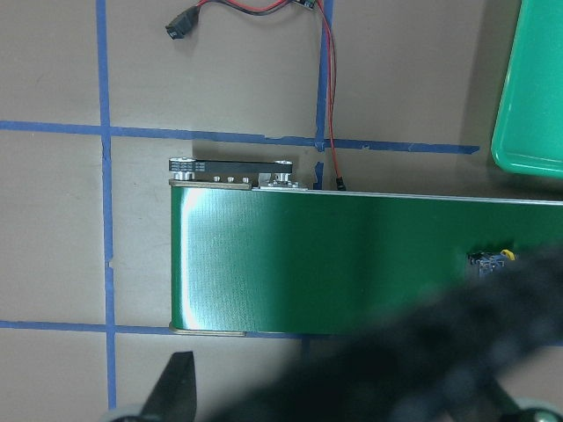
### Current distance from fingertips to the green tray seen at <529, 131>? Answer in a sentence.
From the end effector fingertips to the green tray seen at <529, 131> it is 43.6 centimetres.

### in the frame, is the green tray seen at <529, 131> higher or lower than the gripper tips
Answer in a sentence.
In the frame, the green tray seen at <529, 131> appears higher than the gripper tips.

